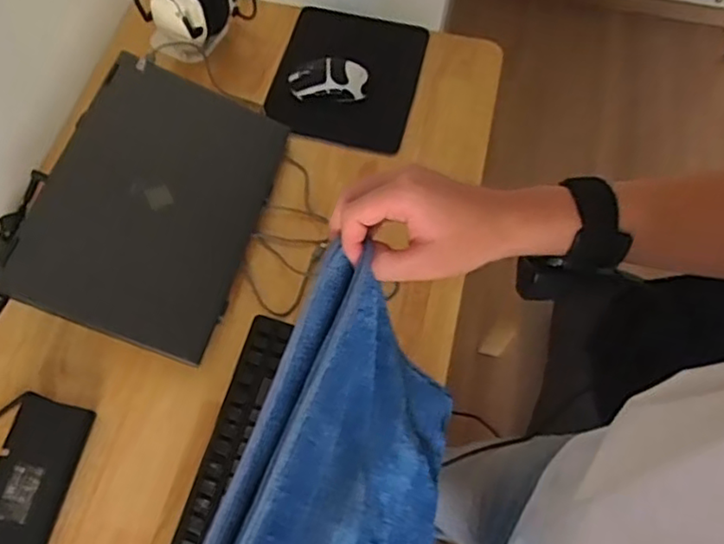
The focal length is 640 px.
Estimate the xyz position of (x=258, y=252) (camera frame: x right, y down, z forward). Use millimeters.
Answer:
(-136, -25, 826)

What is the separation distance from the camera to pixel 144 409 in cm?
71.4

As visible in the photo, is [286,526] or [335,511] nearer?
[286,526]

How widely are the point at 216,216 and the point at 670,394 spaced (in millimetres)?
568

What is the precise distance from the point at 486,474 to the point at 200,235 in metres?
0.45

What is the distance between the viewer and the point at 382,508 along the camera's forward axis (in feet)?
2.09

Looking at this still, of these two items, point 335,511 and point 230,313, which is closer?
point 335,511

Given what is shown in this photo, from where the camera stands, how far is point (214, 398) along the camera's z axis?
72.4cm

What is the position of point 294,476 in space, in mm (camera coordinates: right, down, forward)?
(-46, 139, 427)

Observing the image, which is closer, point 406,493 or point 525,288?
point 525,288

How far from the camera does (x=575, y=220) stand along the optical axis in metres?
0.43

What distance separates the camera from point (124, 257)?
28.93 inches

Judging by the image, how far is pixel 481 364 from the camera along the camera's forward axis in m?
1.60

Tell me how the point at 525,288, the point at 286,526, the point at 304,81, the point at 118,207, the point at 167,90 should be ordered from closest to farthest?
1. the point at 286,526
2. the point at 525,288
3. the point at 118,207
4. the point at 167,90
5. the point at 304,81

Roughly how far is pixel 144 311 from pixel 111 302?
0.04 m

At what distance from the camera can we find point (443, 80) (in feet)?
3.27

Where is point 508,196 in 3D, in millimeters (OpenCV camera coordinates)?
(97, -50, 442)

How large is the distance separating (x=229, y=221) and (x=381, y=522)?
0.42 meters

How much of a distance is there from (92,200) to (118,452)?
29.6cm

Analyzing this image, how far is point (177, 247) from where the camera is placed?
0.78m

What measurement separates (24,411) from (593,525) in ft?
1.96

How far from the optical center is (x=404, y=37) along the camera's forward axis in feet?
3.44

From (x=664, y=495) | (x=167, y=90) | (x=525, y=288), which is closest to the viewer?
(x=664, y=495)
